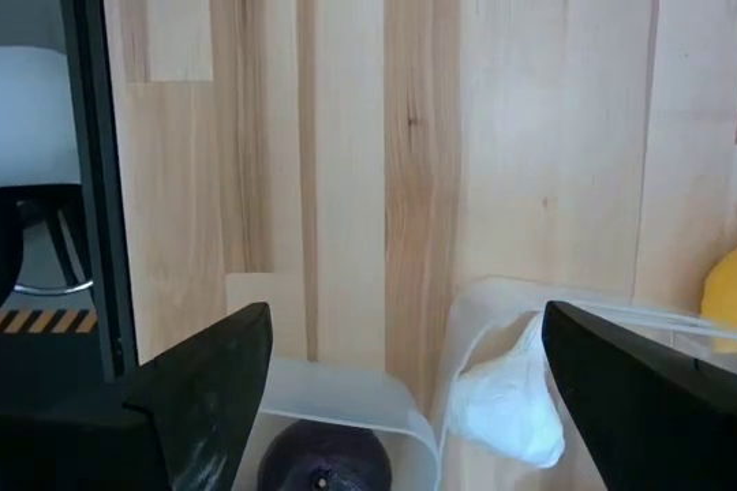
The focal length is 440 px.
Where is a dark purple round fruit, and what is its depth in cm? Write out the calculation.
Location: (324, 457)
Opposite edges: (265, 455), (386, 455)
Apparent span = 386 − 265 = 121 px
Real span ≈ 6.1 cm
Distance = focal length × real span ÷ apparent span = 440 × 6.1 ÷ 121 = 22.2 cm
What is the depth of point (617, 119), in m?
0.220
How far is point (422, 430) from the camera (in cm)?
19.5
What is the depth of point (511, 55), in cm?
21.7
